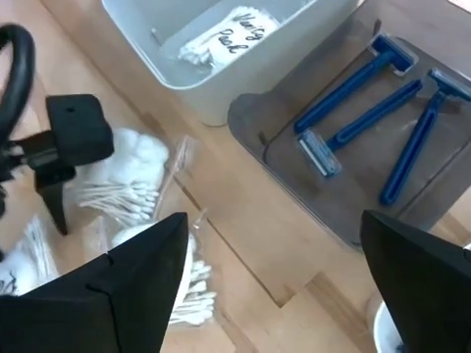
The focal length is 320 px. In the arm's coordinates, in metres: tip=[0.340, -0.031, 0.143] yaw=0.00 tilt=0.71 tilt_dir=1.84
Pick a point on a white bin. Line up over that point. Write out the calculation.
White bin: pixel (160, 25)
Going straight down, the gripper lands at: (310, 259)
Offset right in the image: about -0.133 m
Offset up in the image: about 0.227 m
Image right, in the arm's axes = (cos(yaw), sin(yaw)) = (cos(0.00), sin(0.00)) = (1.000, 0.000)
Image up, in the arm's axes = (-sin(yaw), cos(yaw)) = (0.000, 1.000)
Move = offset right * image right + offset up * image up = -0.133 * (1.000, 0.000) + 0.227 * (0.000, 1.000) = (-0.133, 0.227) m
Goal = tip + move = (0.340, -0.031) + (-0.133, 0.227) = (0.207, 0.196) m
Distance to move = sqrt((-0.133)^2 + 0.227^2) = 0.263 m
Lined up before moving (within 0.02 m)? 0.263 >= 0.02, so no
